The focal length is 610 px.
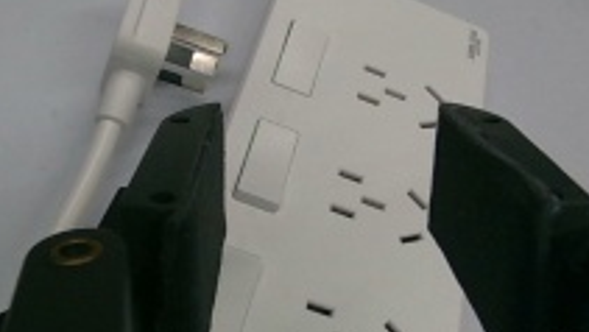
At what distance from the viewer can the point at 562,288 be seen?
79mm

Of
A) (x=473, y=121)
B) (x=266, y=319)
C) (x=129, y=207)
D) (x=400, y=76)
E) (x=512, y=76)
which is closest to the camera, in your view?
(x=129, y=207)

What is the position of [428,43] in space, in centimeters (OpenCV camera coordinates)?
(5.0, -4.6, 22.7)

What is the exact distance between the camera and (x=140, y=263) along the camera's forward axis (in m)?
0.078

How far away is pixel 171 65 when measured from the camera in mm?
195

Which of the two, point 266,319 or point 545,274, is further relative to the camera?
point 266,319

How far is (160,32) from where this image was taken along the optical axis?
18.7 centimetres

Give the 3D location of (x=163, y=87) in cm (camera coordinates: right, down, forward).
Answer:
(-4.7, -2.8, 21.6)

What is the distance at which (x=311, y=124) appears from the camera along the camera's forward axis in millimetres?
196

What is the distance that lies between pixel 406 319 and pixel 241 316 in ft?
0.161

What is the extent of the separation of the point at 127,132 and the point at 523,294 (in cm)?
15.3

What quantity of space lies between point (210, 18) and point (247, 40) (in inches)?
0.66

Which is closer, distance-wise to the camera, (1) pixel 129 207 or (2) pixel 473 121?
(1) pixel 129 207

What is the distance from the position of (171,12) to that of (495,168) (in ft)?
0.437

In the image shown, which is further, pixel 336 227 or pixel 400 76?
pixel 400 76

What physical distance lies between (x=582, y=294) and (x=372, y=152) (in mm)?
122

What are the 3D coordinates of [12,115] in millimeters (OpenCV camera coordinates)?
(-92, -16, 196)

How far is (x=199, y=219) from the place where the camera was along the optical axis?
0.275ft

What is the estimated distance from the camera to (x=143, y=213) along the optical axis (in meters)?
0.078

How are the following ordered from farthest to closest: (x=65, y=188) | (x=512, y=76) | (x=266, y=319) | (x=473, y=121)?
1. (x=512, y=76)
2. (x=65, y=188)
3. (x=266, y=319)
4. (x=473, y=121)

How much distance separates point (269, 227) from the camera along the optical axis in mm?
177

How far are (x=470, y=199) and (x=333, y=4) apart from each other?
0.141 m

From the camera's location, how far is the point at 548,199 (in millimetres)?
78
